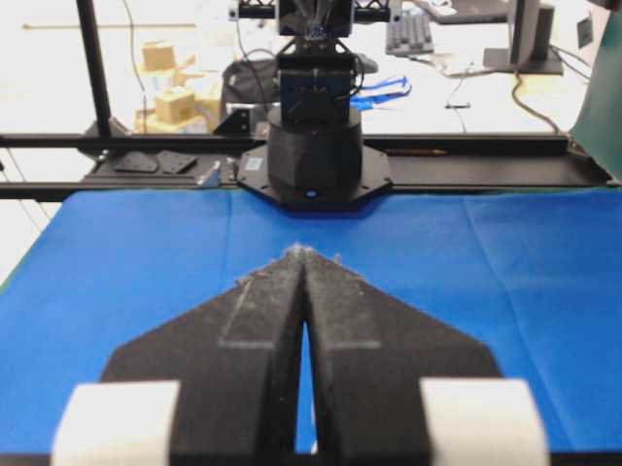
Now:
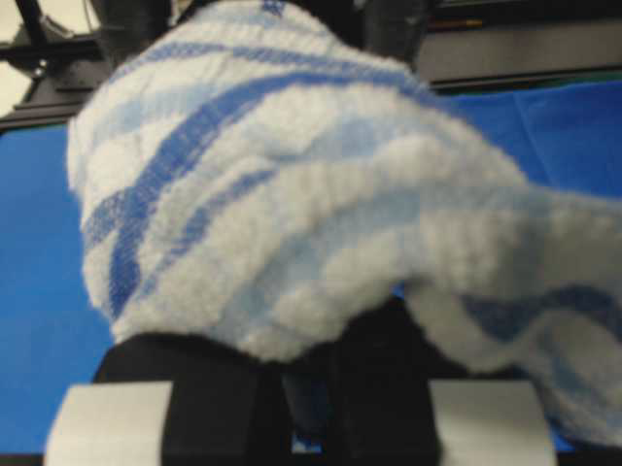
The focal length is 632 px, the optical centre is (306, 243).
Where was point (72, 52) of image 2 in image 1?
[128, 146]
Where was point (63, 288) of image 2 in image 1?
[117, 293]
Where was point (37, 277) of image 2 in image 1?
[98, 284]
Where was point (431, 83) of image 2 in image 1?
[401, 185]
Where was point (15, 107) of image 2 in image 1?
[85, 176]
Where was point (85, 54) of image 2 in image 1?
[138, 148]
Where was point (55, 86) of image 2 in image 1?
[114, 167]
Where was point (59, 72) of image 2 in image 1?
[118, 158]
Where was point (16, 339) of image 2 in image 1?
[81, 320]
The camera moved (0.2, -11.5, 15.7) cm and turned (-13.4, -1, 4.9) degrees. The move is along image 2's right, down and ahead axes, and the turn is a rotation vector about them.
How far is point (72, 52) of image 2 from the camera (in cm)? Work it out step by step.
Same point in image 1: (128, 146)
Lens distortion: small
Corrected for the turn = (128, 146) rotated by (13.4, 1, -4.9) degrees = (114, 4)
Shift in y = 4 − 52 = -48 px
Pixels from centre = 4 − 243 = -239 px
Depth = (focal length × move down − pixels from centre × move ahead) ÷ shift = (632 × (-11.5) − (-239) × 15.7) ÷ (-48) = (-7268 − (-3752.3)) ÷ (-48) = -3515.7 ÷ (-48) = 73.2 cm
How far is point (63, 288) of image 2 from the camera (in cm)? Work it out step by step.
Same point in image 1: (117, 293)
Lens distortion: small
Corrected for the turn = (117, 293) rotated by (13.4, 1, -4.9) degrees = (127, 160)
Shift in y = 160 − 288 = -128 px
Pixels from centre = 160 − 243 = -83 px
Depth = (focal length × move down − pixels from centre × move ahead) ÷ shift = (632 × (-11.5) − (-83) × 15.7) ÷ (-128) = (-7268 − (-1303.1)) ÷ (-128) = -5964.9 ÷ (-128) = 46.6 cm
